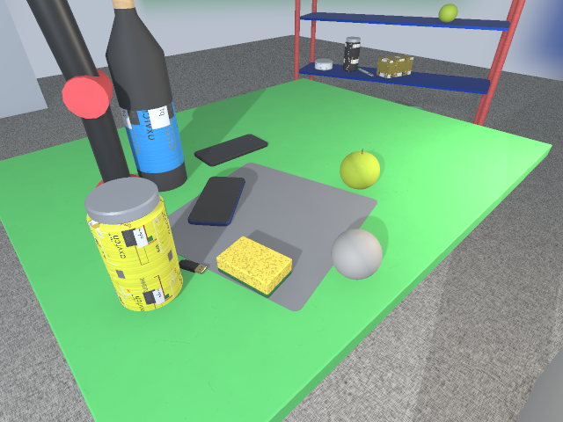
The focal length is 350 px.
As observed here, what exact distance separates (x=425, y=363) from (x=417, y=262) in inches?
31.93

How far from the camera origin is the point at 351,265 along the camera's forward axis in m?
0.43

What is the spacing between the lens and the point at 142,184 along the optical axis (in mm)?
389

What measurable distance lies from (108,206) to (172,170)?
299 millimetres

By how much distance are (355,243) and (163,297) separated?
24.4 cm

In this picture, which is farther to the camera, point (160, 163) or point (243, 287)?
point (160, 163)

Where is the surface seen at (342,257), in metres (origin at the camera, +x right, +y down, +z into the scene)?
(0.077, 0.058, 0.439)

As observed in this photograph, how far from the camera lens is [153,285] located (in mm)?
406

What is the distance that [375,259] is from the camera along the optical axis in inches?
17.15

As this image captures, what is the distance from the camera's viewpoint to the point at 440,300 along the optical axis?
134.6cm

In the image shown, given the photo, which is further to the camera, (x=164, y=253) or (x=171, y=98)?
(x=171, y=98)

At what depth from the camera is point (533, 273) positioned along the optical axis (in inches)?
57.30

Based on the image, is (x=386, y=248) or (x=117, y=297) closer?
(x=117, y=297)

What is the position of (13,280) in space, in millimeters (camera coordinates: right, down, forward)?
(-1105, 285, 1447)

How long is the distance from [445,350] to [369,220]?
0.85m

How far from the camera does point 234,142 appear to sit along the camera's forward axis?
0.81m

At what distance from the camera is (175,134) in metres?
0.62
